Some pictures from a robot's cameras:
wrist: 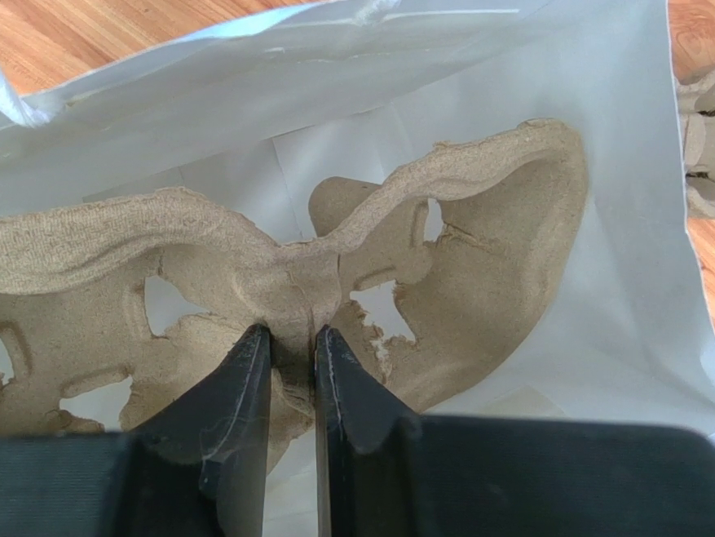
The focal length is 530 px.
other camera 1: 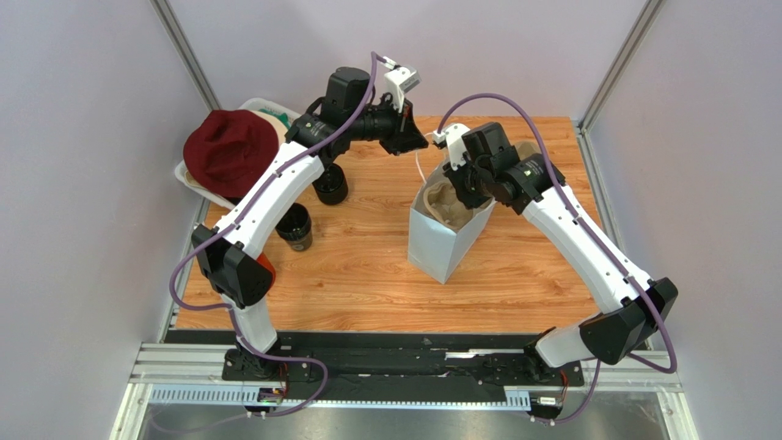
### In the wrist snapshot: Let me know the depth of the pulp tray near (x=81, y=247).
approximately 100 millimetres

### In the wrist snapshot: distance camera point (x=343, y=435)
approximately 73 millimetres

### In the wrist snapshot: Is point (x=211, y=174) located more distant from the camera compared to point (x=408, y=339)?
yes

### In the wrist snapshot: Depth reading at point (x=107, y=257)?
approximately 106 millimetres

